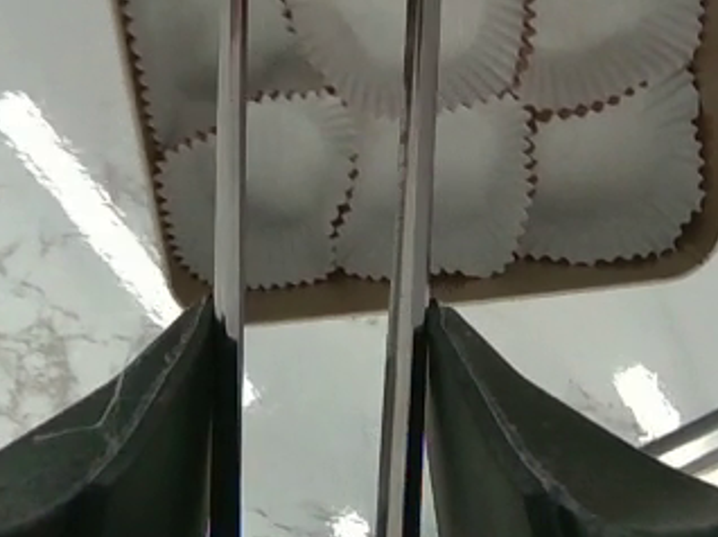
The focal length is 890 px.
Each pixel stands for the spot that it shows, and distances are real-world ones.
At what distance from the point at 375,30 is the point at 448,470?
19.5 centimetres

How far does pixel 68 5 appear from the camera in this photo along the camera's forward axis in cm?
30.1

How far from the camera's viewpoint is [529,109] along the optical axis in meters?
0.297

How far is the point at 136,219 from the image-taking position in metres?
0.337

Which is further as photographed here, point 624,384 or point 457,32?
point 624,384

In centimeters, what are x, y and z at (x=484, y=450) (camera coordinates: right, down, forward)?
(1.3, 1.8, 9.2)

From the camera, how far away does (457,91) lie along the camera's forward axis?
29.3 cm

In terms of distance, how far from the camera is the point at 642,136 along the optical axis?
301mm

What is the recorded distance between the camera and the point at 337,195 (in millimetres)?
307

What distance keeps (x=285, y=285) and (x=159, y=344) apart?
0.632 ft

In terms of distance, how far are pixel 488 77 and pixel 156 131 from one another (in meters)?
0.110

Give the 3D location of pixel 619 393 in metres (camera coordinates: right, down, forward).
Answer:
(0.110, 0.052, 0.381)

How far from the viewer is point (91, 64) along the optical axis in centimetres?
31.0

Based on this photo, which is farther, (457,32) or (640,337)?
(640,337)

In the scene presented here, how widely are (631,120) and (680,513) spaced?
0.823ft

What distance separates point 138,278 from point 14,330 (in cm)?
5.7

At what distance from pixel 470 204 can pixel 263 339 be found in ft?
0.347

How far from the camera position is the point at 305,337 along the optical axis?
36.2cm

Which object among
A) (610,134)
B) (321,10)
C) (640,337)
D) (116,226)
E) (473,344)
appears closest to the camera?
(473,344)

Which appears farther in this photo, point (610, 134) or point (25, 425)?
point (25, 425)

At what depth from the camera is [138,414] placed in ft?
0.319

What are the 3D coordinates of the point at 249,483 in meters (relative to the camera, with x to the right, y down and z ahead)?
(-0.048, 0.093, 0.392)

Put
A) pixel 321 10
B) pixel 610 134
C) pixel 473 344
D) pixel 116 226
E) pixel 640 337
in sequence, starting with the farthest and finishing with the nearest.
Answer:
1. pixel 640 337
2. pixel 116 226
3. pixel 610 134
4. pixel 321 10
5. pixel 473 344
